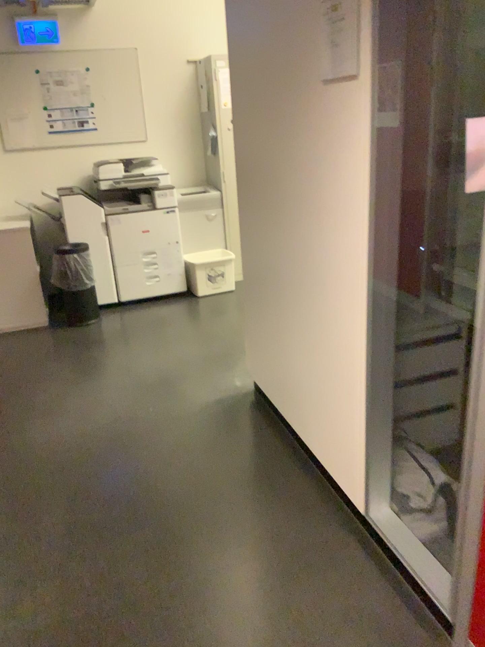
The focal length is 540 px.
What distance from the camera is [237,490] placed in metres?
2.20

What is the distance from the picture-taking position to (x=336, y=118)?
1.61 meters

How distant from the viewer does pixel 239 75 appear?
7.59ft

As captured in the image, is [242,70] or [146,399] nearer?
[242,70]

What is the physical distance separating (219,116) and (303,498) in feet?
11.3

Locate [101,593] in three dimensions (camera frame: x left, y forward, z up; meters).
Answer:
(0.46, 1.76, -0.90)

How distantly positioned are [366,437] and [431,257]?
909mm

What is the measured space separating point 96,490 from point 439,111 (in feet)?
7.71

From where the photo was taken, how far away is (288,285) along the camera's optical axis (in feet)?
7.24

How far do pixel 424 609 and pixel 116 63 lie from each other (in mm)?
4580

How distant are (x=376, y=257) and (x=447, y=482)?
1.01 metres

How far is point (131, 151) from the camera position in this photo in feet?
15.9

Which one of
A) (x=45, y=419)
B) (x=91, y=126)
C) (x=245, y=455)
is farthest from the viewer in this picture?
(x=91, y=126)

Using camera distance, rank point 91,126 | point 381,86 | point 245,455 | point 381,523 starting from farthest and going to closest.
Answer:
1. point 91,126
2. point 245,455
3. point 381,523
4. point 381,86

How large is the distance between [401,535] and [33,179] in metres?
4.14

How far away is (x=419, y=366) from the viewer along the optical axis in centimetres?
216

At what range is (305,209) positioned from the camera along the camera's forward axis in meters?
1.92

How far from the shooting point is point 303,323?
6.97ft

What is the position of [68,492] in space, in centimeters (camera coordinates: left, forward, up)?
(72, 226, -74)

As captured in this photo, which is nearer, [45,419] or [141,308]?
[45,419]

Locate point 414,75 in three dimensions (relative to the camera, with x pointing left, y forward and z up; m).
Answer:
(-0.81, 2.52, 1.12)

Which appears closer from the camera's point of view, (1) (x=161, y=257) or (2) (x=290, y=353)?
(2) (x=290, y=353)

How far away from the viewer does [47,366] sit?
3508 mm
